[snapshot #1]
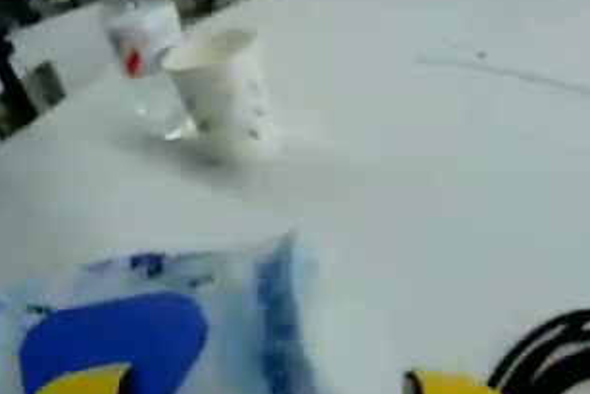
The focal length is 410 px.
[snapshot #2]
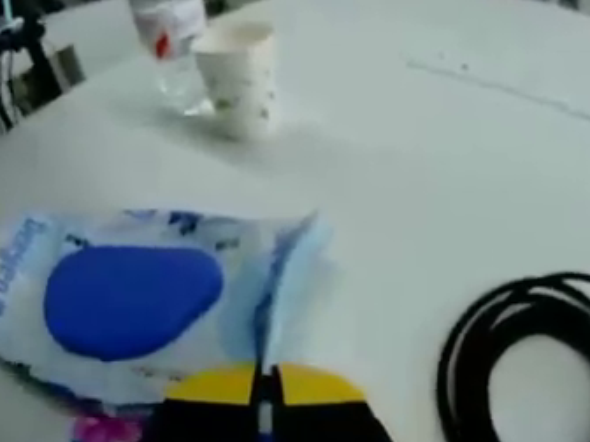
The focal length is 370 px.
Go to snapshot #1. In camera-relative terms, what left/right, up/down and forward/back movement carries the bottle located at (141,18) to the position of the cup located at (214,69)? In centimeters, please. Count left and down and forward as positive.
(-6.2, +5.7, -4.0)
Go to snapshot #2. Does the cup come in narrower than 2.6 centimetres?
no
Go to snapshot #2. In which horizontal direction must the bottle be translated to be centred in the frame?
right
